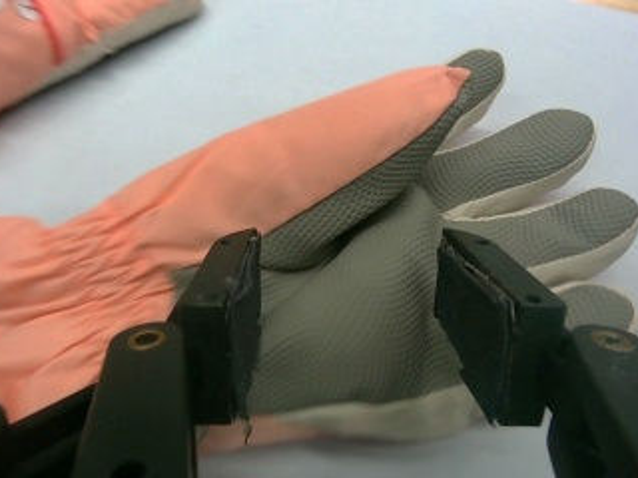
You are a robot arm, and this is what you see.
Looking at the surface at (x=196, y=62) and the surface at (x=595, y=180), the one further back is the surface at (x=196, y=62).
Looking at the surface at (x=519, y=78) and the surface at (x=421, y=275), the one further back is the surface at (x=519, y=78).
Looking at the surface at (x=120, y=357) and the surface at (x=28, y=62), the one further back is the surface at (x=28, y=62).
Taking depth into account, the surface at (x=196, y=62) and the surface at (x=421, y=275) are 17 centimeters apart.
